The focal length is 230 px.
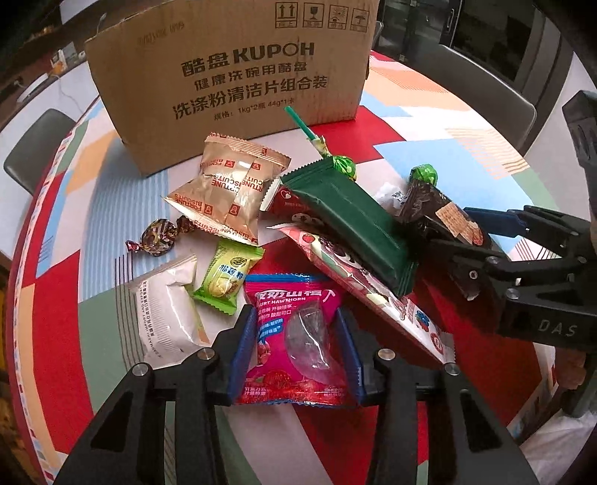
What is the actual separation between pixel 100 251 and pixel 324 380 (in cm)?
19.8

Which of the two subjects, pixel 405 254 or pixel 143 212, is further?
pixel 143 212

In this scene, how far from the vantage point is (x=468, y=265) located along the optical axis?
0.313ft

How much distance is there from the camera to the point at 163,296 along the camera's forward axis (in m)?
0.10

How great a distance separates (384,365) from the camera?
6.9 cm

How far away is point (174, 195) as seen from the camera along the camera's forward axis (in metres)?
0.13

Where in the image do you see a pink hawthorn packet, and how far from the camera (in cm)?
(295, 336), 10.2 cm

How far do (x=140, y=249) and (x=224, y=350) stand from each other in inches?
4.12

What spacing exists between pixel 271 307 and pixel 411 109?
32.6cm

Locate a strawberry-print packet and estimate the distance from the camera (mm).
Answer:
[373, 299], 103 mm

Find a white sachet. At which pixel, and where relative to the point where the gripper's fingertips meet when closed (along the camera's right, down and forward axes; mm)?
(164, 313), offset (-65, -5, -33)

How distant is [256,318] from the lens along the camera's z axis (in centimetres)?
11.2

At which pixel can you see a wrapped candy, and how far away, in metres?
(159, 239), 0.131 metres

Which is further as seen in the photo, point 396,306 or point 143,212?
point 143,212

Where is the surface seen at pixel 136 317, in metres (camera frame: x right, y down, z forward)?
(-0.107, 0.043, 0.122)

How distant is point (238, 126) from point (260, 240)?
0.372 ft

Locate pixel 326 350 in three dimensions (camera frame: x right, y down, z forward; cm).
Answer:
(1.4, 4.5, 10.0)

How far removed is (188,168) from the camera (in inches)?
7.18

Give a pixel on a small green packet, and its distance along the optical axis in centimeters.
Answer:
(224, 280), 12.1 centimeters

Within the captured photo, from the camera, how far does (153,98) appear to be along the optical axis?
4.63 inches

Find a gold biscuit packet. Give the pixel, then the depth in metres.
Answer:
[228,190], 0.126 metres

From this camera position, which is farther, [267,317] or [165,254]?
[165,254]

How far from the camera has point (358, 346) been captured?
83mm
